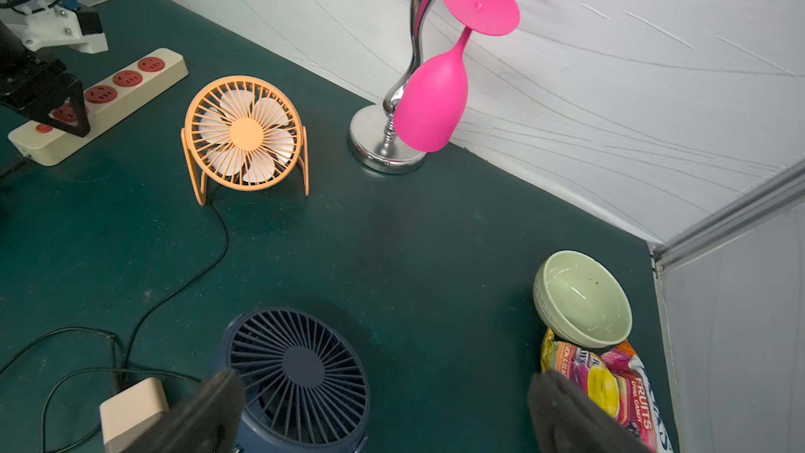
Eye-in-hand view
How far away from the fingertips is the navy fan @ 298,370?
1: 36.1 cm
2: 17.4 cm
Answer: 2
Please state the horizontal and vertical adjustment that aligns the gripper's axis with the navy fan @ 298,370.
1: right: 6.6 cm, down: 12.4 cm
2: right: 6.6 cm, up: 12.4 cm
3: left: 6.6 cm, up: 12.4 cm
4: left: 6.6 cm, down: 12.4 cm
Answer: 4
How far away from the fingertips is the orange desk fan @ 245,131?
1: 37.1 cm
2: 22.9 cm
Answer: 1
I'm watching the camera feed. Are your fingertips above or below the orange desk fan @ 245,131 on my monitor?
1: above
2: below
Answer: 2
